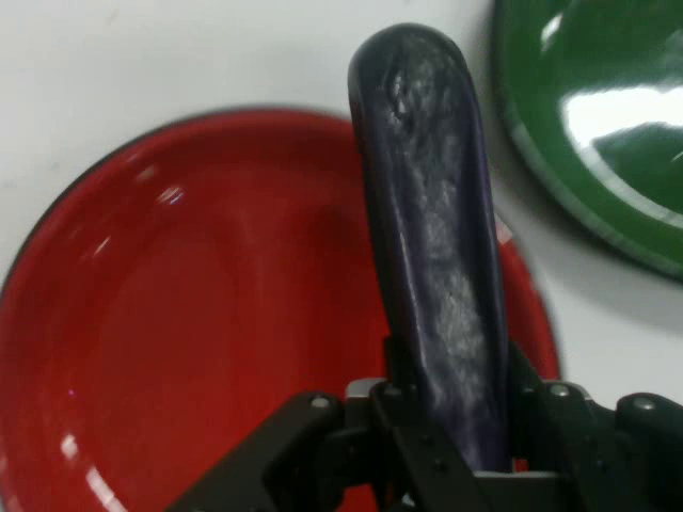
**Question:** distance from camera to the point at (90,333) (m)? Roughly is fine. Tell me briefly.
**Answer:** The estimated depth of the point at (90,333) from the camera is 0.31 metres.

**Question:** Estimate how far the aubergine at pixel (432,244) lies from the point at (557,488) in the physical scene. Report lengths in m. Roughly is fine. Tell me briefly.
**Answer:** The point at (557,488) and the aubergine at pixel (432,244) are 0.07 metres apart.

**Question:** Where along the depth axis is the green plate at pixel (598,128), counting from the camera (m)? Roughly is fine. Tell me briefly.
**Answer:** The camera is separated from the green plate at pixel (598,128) by 0.30 metres.

**Question:** Give the depth of the point at (208,416) relative to the camera. Report lengths in m. Roughly is fine. Tell me briefly.
**Answer:** The range from the camera to the point at (208,416) is 0.30 metres.

**Question:** Give a pixel on a red plate, and its distance along the optical axis in m.
**Answer:** (192,320), 0.31 metres

